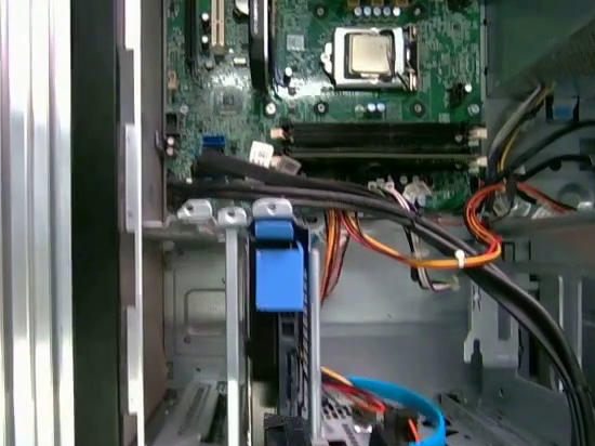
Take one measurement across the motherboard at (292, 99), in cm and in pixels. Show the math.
True size: about 24.4 cm
Opposite edges: (167, 99), (483, 99)
Apparent size = 483 - 167 = 316 px
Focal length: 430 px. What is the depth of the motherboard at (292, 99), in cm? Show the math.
Depth = focal length * true size / apparent size = 430 * 24.4 / 316 = 33.2 cm
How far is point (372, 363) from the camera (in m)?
0.346
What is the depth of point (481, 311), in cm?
28.7
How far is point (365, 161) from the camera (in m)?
0.299
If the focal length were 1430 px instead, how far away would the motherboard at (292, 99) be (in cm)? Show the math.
Depth = focal length * true size / apparent size = 1430 * 24.4 / 316 = 110.4 cm
